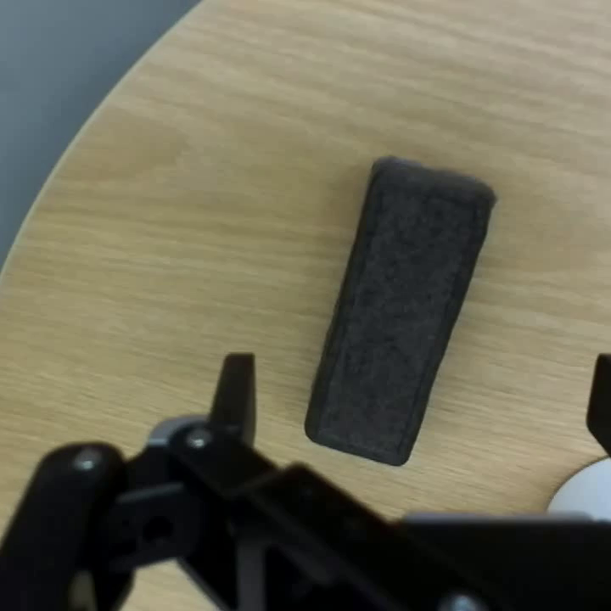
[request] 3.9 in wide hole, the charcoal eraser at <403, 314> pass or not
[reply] Yep
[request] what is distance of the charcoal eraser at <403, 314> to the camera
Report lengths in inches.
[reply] I'd say 10.4 in.
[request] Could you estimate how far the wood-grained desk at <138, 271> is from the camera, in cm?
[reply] It's about 30.8 cm away.
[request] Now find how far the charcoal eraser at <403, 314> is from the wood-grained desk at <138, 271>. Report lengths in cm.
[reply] 13.3 cm or so.
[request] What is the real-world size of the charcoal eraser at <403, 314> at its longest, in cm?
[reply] Around 13.3 cm, longest side.
